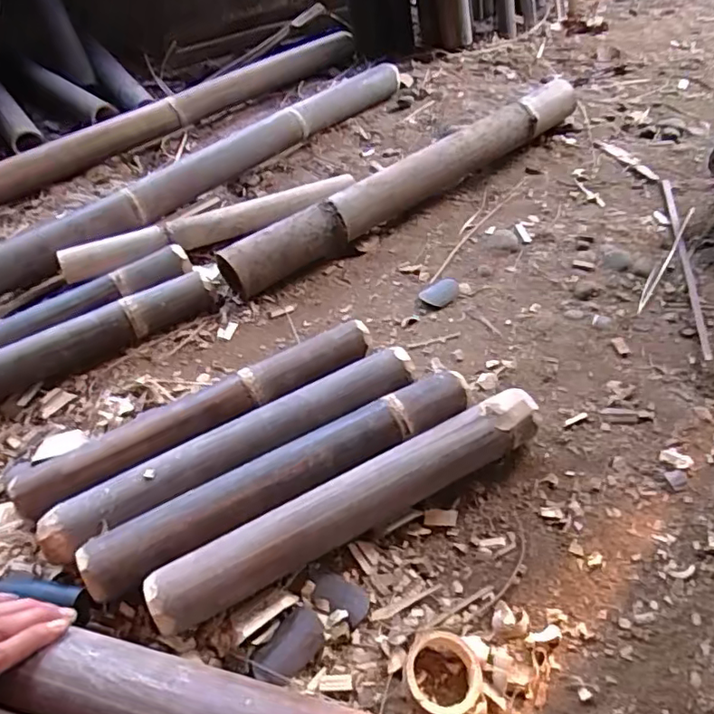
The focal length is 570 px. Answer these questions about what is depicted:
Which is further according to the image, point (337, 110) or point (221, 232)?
point (337, 110)

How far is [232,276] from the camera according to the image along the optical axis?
83.0cm

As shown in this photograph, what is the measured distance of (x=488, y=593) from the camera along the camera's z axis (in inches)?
19.93

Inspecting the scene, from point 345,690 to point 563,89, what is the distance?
1.041 metres

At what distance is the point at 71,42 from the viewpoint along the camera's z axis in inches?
52.02

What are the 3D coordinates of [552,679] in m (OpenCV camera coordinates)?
(0.158, 0.259, 0.458)

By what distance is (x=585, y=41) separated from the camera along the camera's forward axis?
4.450 feet

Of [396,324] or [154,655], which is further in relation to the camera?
[396,324]

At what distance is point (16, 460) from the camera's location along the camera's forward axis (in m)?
0.671

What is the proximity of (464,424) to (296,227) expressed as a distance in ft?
1.359

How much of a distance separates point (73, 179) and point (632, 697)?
117.5 centimetres

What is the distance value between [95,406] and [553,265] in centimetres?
62.8

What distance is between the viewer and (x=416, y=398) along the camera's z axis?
58.5cm

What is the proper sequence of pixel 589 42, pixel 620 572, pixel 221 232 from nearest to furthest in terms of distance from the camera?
pixel 620 572 < pixel 221 232 < pixel 589 42

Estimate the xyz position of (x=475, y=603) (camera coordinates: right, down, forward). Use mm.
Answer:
(105, 215, 501)

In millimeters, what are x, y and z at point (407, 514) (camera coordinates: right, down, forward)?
(49, 150, 545)

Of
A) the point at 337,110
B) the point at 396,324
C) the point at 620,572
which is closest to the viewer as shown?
the point at 620,572

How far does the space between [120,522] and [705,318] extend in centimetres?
69.8

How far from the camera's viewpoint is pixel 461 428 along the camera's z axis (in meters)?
0.557

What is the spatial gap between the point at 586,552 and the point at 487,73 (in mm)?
1084

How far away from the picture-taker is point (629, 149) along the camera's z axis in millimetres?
996

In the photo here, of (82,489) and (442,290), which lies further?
(442,290)

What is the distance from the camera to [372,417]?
0.575m
